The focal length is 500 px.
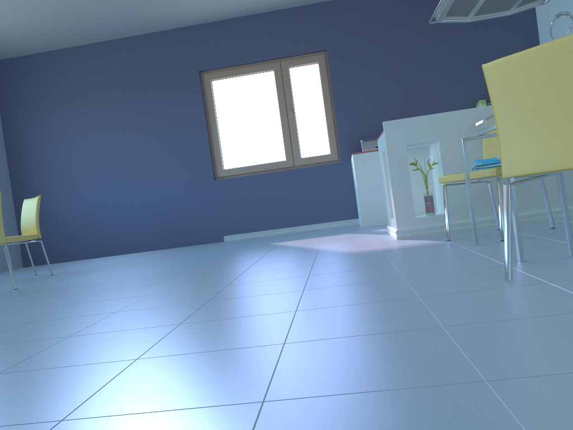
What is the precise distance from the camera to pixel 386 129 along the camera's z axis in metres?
3.34

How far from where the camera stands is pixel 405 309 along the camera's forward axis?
1418mm

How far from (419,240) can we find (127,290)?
5.80 feet

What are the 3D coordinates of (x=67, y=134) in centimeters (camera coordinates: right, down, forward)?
(-259, -96, 587)

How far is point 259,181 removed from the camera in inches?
223

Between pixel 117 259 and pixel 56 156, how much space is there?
5.49ft

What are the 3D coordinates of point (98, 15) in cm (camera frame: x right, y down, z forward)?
(-192, -204, 506)

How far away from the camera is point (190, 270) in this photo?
3.19 metres

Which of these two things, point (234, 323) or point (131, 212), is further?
point (131, 212)

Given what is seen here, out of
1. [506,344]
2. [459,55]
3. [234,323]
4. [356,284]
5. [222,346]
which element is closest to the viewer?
[506,344]

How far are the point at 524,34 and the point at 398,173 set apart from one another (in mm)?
3124

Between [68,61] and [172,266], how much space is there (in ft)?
11.7

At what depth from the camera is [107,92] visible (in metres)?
5.80

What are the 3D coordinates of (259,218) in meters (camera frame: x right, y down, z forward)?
(-0.31, 0.04, 5.68)

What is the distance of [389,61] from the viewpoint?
5462 mm

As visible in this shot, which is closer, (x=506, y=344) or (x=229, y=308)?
(x=506, y=344)

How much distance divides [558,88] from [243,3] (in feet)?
14.6

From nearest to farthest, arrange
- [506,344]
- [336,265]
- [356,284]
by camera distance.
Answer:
1. [506,344]
2. [356,284]
3. [336,265]

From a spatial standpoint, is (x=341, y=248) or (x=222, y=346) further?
(x=341, y=248)

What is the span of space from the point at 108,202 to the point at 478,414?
5666 millimetres

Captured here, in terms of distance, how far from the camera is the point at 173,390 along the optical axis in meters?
1.02

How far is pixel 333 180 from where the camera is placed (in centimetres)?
557

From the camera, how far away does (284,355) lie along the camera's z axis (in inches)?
45.3
